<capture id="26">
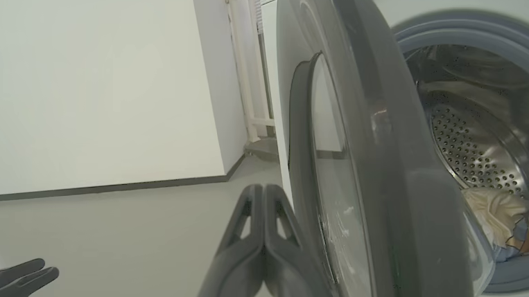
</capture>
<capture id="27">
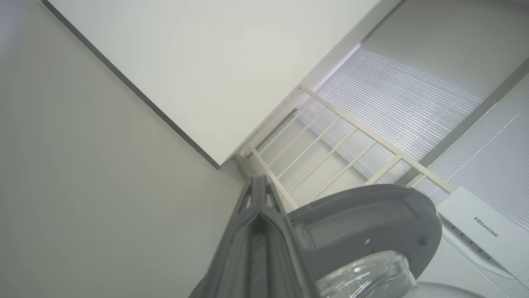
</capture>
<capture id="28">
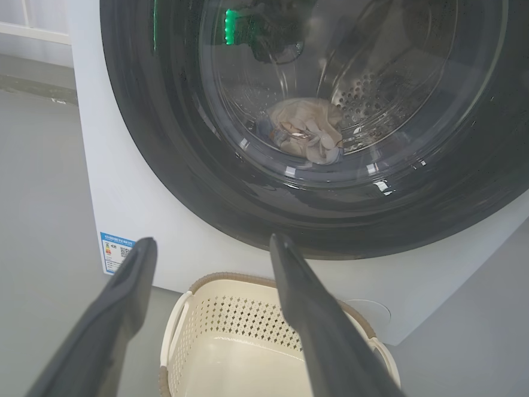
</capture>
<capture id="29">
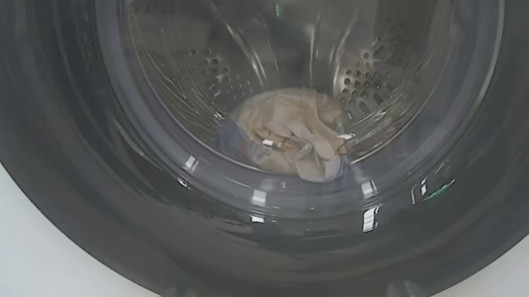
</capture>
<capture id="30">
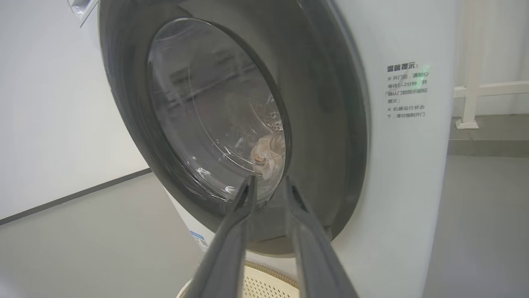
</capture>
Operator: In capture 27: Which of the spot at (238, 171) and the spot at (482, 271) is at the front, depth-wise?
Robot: Of the spot at (482, 271) and the spot at (238, 171), the one nearer the lens is the spot at (482, 271).
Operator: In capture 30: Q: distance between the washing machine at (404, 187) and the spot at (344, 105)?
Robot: The distance of the washing machine at (404, 187) from the spot at (344, 105) is about 0.121 meters.
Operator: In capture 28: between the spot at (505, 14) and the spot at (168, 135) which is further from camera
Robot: Depth comparison of the spot at (505, 14) and the spot at (168, 135): the farther is the spot at (168, 135).
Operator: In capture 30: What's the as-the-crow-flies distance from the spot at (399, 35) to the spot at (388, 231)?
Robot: The vector from the spot at (399, 35) to the spot at (388, 231) has a length of 0.231 meters.
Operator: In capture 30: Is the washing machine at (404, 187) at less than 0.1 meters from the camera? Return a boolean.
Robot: false
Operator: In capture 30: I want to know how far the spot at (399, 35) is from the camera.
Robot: The estimated depth of the spot at (399, 35) from the camera is 0.163 meters.
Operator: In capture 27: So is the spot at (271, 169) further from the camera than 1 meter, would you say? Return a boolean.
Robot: true
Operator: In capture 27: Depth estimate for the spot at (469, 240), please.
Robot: Along the camera's viewing axis, the spot at (469, 240) is 0.469 meters out.
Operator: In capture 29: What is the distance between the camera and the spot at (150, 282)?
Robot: Along the camera's viewing axis, the spot at (150, 282) is 0.465 meters out.
